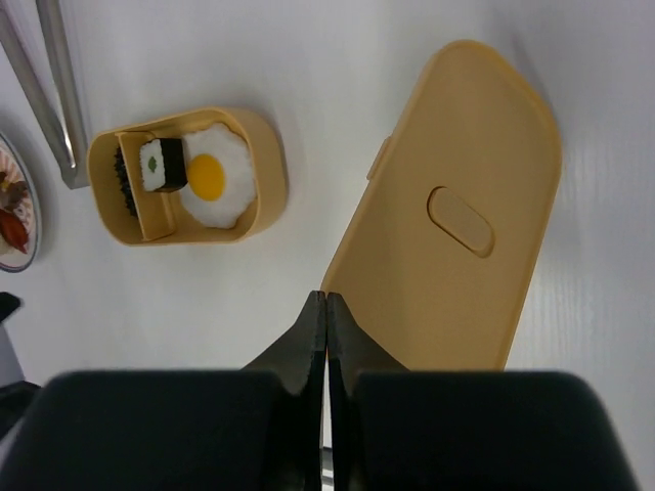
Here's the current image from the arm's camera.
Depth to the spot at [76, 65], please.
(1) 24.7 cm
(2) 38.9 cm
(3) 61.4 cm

2

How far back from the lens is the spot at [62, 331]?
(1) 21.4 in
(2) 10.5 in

1

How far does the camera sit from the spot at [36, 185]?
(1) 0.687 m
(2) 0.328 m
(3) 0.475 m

3

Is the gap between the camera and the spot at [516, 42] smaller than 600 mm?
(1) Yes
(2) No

1

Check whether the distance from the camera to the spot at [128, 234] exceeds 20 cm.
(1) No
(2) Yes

2

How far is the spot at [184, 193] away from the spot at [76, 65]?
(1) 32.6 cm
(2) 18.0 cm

2

